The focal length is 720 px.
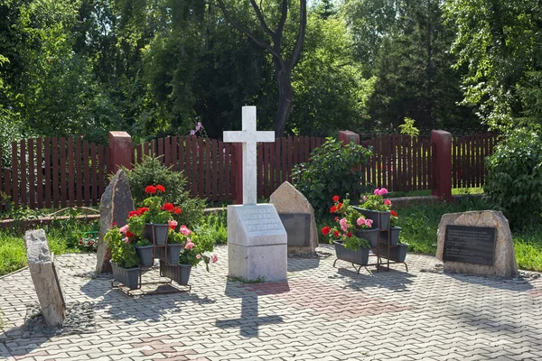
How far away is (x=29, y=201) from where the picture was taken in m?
14.1

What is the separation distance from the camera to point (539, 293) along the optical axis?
29.1ft

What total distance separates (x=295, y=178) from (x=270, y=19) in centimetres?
1917

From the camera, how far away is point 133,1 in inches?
1159

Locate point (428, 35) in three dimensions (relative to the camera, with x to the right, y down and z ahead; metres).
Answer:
(7.93, -7.29, 36.41)

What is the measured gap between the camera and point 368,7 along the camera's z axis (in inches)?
2111

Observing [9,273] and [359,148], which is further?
[359,148]

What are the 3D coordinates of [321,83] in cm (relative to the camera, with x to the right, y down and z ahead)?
(246, -476, 3547)

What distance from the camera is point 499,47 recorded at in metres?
20.5

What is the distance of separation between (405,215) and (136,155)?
5.81 m

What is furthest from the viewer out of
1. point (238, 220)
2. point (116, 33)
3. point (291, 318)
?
point (116, 33)

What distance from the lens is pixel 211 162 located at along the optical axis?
15.9 meters

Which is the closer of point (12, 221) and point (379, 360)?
point (379, 360)

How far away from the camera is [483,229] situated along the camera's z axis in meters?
9.93

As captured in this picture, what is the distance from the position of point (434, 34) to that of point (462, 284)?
1135 inches

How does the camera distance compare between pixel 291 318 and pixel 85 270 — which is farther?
pixel 85 270

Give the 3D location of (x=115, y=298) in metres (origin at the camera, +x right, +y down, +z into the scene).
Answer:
(-1.87, 1.41, 8.66)

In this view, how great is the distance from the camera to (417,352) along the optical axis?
6.38 metres

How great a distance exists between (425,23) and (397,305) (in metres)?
30.6

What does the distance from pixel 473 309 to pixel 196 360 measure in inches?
136

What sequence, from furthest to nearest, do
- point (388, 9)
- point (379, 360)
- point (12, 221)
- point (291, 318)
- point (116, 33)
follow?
1. point (388, 9)
2. point (116, 33)
3. point (12, 221)
4. point (291, 318)
5. point (379, 360)

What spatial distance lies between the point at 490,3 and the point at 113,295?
15101 mm

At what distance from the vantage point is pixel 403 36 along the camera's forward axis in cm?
3788
